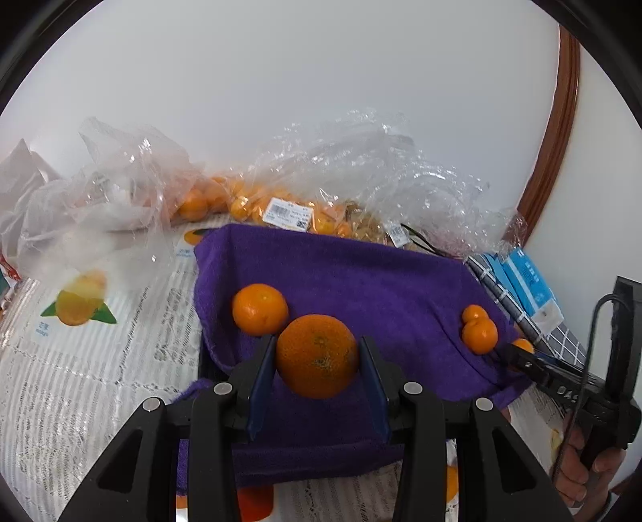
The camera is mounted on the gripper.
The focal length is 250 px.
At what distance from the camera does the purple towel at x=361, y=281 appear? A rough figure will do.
~27 cm
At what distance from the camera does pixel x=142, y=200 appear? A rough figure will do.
~17 cm
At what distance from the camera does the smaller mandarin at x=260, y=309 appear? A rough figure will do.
~17 cm
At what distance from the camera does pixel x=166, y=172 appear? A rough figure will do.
~20 cm
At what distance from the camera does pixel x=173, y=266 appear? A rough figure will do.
~21 cm
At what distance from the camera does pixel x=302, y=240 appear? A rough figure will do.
~25 cm
